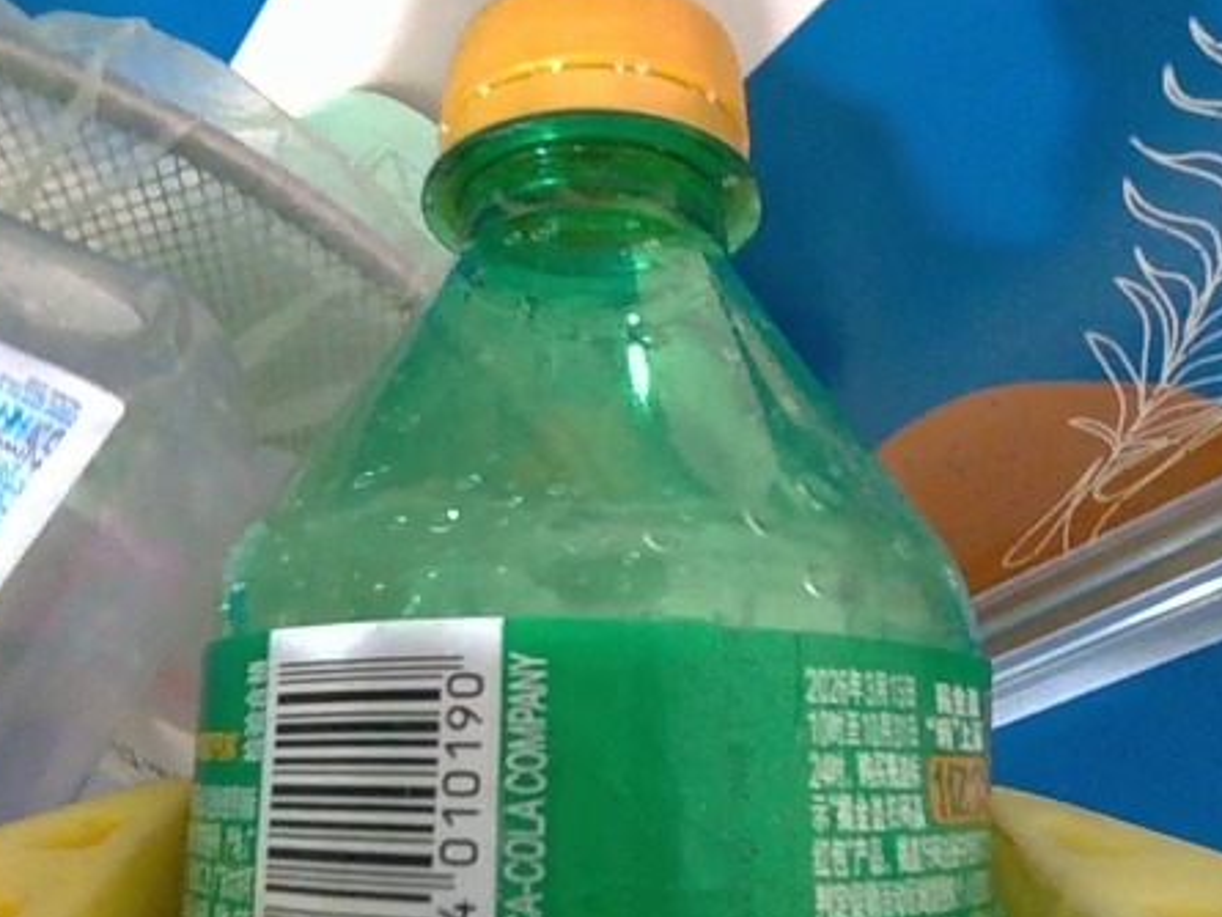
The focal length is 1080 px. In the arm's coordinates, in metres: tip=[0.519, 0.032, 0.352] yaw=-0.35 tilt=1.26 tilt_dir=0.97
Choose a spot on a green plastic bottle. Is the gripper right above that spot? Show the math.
Green plastic bottle: pixel (594, 750)
Where the gripper would land: (584, 835)
Offset right in the image ≈ -0.019 m
Offset up in the image ≈ -0.007 m (measured in the arm's xy plane; from this camera angle, the point appears above the landing spot)
Image right, in the arm's axes = (cos(yaw), sin(yaw)) = (cos(-0.35), sin(-0.35)) = (0.939, -0.343)
Image up, in the arm's axes = (-sin(yaw), cos(yaw)) = (0.343, 0.939)
Move = offset right × image right + offset up × image up = -0.019 × (0.939, -0.343) + (-0.007) × (0.343, 0.939) = (-0.020, 0.000) m
Goal = tip + move = (0.519, 0.032) + (-0.020, 0.000) = (0.499, 0.032) m
Distance to move = √((-0.020)² + 0.000²) = 0.02000 m
Lined up (within 0.02 m)? 0.02000 ≥ 0.02, so no
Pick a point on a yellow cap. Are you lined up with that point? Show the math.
Yellow cap: pixel (594, 39)
Where the gripper would land: (584, 835)
Offset right in the image ≈ -0.027 m
Offset up in the image ≈ 0.054 m
Image right, in the arm's axes = (cos(yaw), sin(yaw)) = (cos(-0.35), sin(-0.35)) = (0.939, -0.343)
Image up, in the arm's axes = (-sin(yaw), cos(yaw)) = (0.343, 0.939)
Move = offset right × image right + offset up × image up = -0.027 × (0.939, -0.343) + 0.054 × (0.343, 0.939) = (-0.007, 0.060) m
Goal = tip + move = (0.519, 0.032) + (-0.007, 0.060) = (0.512, 0.092) m
Distance to move = √((-0.007)² + 0.060²) = 0.060 m
Lined up (within 0.02 m)? 0.060 ≥ 0.02, so no
